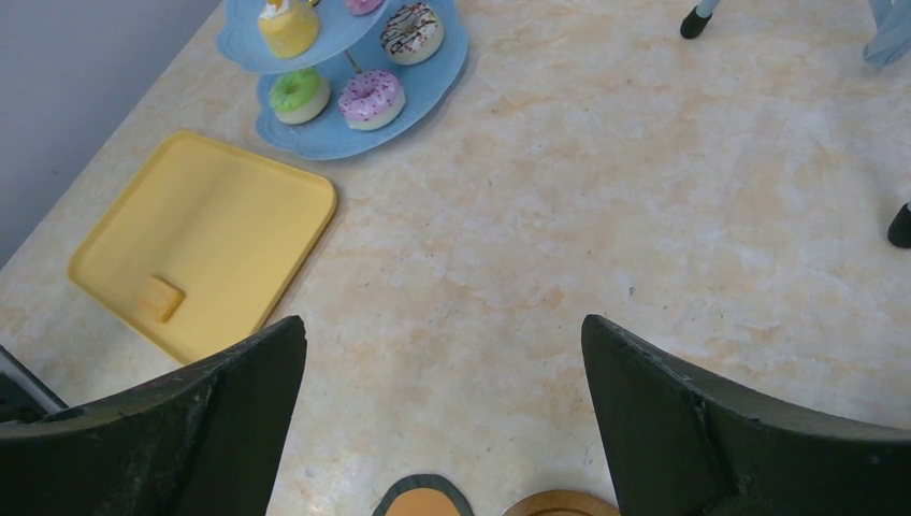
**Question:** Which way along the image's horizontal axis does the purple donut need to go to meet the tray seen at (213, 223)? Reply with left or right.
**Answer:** left

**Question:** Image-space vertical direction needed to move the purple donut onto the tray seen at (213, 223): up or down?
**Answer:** down

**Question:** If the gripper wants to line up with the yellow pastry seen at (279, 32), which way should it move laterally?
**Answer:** left

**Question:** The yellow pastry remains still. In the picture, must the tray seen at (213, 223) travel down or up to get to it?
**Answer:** up

